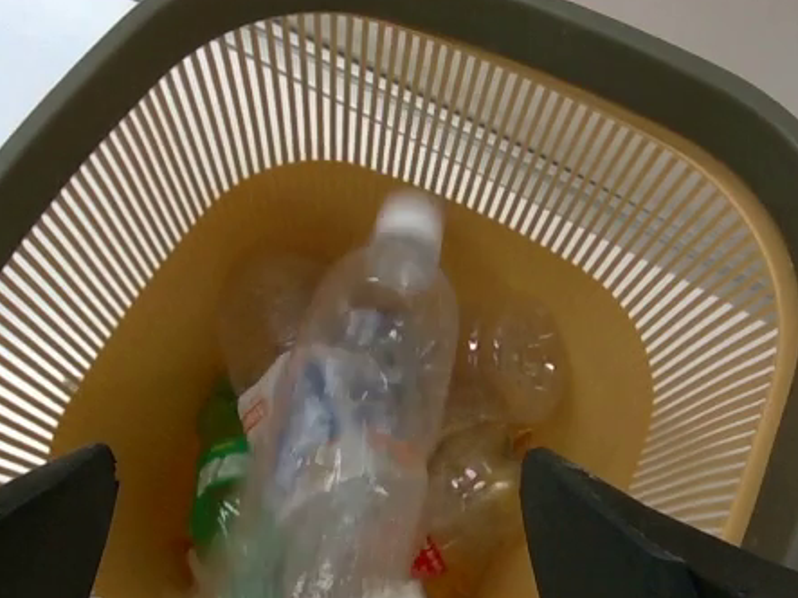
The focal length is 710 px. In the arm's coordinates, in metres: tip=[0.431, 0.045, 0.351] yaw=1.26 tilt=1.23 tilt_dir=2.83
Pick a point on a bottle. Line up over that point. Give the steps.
Bottle: pixel (263, 303)
Where the gripper would land: (325, 548)
Error right in the picture ≈ -0.032 m
Error up in the picture ≈ 0.120 m
Picture right, in the arm's axes = (cos(yaw), sin(yaw)) = (cos(1.26), sin(1.26)) = (0.306, 0.952)
Picture up, in the arm's axes = (-sin(yaw), cos(yaw)) = (-0.952, 0.306)
Move = error right · picture right + error up · picture up = -0.032 · (0.306, 0.952) + 0.120 · (-0.952, 0.306) = (-0.124, 0.006) m
Goal = tip + move = (0.431, 0.045) + (-0.124, 0.006) = (0.307, 0.051) m
Length of the move = √((-0.124)² + 0.006²) = 0.124 m
Lined up before moving (within 0.02 m)? 0.124 ≥ 0.02, so no
